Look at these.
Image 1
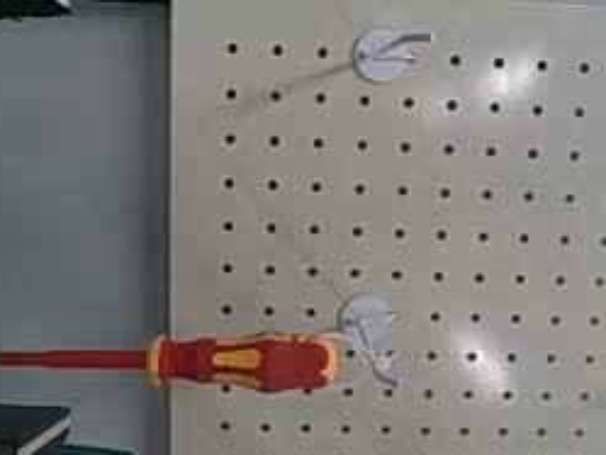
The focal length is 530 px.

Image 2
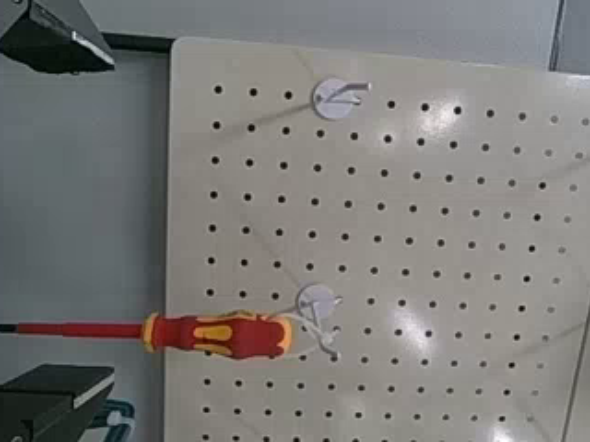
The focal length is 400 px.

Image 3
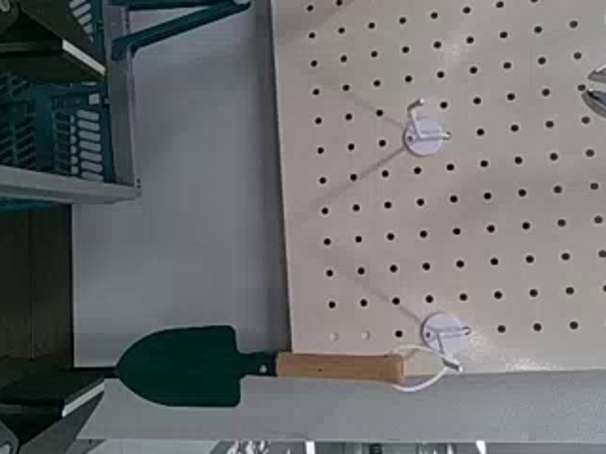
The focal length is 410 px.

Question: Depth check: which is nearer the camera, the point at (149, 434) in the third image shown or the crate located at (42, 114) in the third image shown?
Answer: crate located at (42, 114) in the third image shown

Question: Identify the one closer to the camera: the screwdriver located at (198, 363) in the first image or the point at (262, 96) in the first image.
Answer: screwdriver located at (198, 363) in the first image

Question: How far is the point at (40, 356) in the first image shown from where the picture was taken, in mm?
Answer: 289

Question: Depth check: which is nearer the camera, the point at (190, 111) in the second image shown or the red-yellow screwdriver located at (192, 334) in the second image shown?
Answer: red-yellow screwdriver located at (192, 334) in the second image shown

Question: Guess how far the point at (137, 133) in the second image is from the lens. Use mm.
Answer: 363

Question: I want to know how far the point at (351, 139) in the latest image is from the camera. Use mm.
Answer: 387

